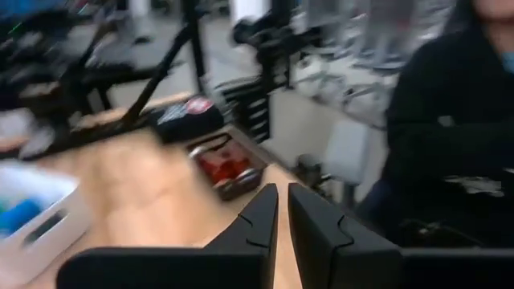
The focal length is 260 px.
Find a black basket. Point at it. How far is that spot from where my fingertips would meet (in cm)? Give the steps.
Where the fingertips would meet: pixel (283, 192), depth ≈ 11.0 cm
Black basket: pixel (246, 99), depth ≈ 87.8 cm
Ahead = object depth − fingertip depth = 87.8 − 11.0 = 76.8 cm
Right of the fingertips ≈ -5.2 cm
Down from the fingertips ≈ -18.0 cm
Distance = √(ahead² + right² + down²) = √(76.8² + (-5.2)² + (-18.0)²) = 79.1 cm
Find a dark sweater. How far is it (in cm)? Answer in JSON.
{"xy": [464, 99], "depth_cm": 46.2}
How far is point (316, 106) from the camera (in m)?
3.009
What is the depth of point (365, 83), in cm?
301.3
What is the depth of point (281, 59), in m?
0.736
